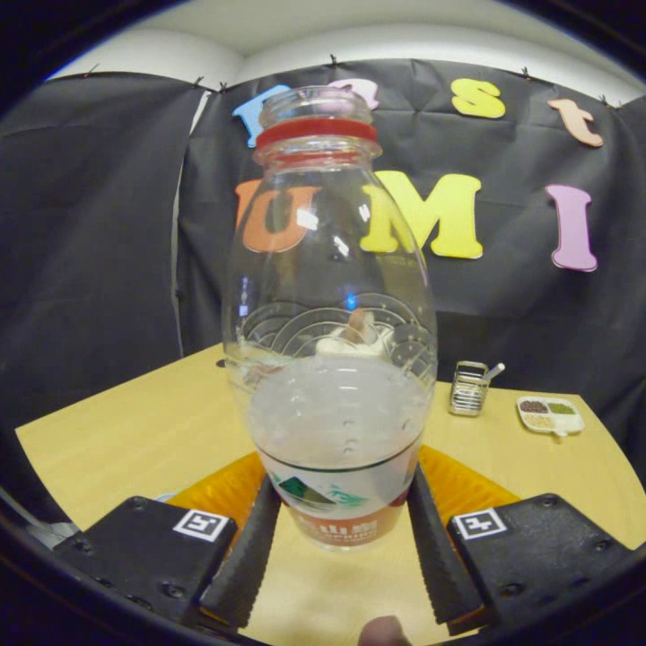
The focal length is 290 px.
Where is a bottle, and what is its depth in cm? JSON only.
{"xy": [327, 299], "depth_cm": 6.9}
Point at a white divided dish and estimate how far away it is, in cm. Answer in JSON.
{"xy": [543, 423], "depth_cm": 47.1}
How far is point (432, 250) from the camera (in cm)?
78.3
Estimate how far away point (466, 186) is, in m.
0.705
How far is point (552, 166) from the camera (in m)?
0.573
